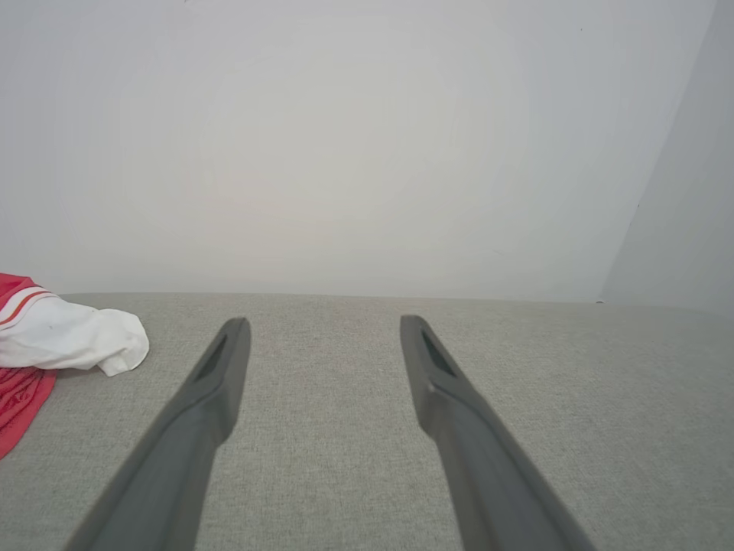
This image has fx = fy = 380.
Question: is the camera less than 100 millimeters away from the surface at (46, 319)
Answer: nope

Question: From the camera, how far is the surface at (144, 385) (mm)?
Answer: 290 millimeters

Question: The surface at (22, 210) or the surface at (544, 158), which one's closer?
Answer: the surface at (22, 210)

